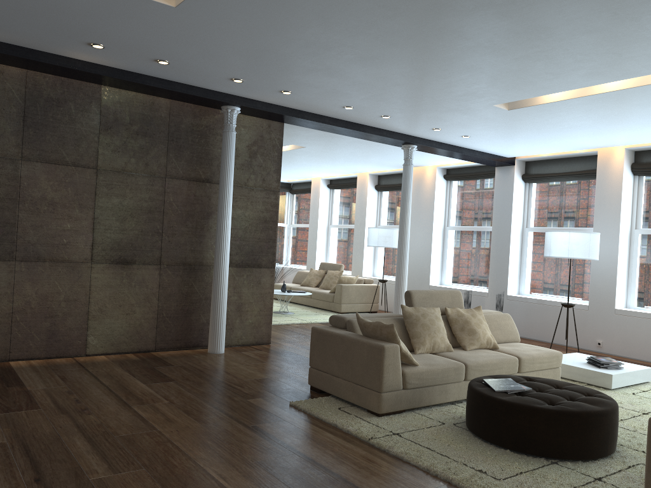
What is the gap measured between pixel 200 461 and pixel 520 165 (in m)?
8.00

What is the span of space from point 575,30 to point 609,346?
5.62 m

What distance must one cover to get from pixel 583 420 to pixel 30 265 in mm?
5142

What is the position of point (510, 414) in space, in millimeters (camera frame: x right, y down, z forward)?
(1257, 1158, 3824)

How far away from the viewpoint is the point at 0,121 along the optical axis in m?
5.47

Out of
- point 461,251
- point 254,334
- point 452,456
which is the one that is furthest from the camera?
point 461,251

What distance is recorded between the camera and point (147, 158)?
6.33m

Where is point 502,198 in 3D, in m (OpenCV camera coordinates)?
(3.08, -0.79, 9.80)

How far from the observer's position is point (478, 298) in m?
10.1

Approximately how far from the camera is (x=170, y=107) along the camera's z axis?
21.2ft

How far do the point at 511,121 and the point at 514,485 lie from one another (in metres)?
4.80

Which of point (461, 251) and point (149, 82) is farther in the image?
point (461, 251)

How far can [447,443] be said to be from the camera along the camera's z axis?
153 inches

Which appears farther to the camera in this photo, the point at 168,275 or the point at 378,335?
the point at 168,275

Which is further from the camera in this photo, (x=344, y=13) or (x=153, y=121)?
(x=153, y=121)

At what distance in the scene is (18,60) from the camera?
5256 mm

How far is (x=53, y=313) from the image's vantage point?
581cm

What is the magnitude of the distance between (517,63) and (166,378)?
4.25 meters

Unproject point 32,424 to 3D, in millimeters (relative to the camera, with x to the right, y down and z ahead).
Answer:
(-2002, 1234, 3846)

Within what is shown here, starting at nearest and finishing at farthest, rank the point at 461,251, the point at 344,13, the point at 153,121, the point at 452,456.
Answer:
the point at 452,456 → the point at 344,13 → the point at 153,121 → the point at 461,251

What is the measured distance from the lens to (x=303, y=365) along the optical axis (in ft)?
20.4

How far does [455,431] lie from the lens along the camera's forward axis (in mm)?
4197

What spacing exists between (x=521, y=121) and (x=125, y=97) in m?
4.65
